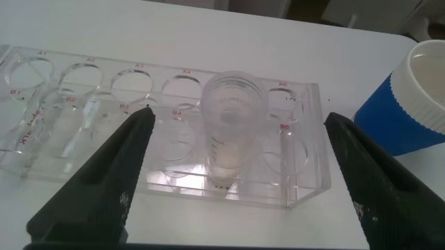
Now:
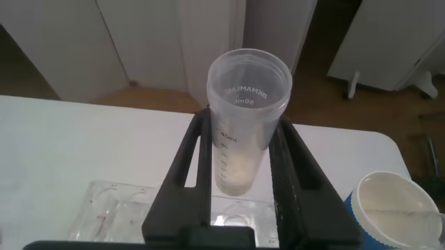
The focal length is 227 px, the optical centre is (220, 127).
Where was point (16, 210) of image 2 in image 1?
out of view
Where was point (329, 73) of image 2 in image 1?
[323, 17]
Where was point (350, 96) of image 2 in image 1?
hidden
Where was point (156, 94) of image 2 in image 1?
hidden
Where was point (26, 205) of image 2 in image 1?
out of view
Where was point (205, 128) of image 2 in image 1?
on the gripper
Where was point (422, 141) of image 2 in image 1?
hidden
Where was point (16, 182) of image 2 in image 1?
out of view
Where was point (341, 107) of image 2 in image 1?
hidden
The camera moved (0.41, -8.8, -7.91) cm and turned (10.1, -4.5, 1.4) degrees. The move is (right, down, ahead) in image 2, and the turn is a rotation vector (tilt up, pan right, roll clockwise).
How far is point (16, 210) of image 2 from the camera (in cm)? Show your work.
Same point in image 1: out of view, so can't triangulate
Depth ≈ 31.3 cm
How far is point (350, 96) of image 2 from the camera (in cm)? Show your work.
Same point in image 1: hidden, so can't triangulate
Depth ≈ 134.4 cm
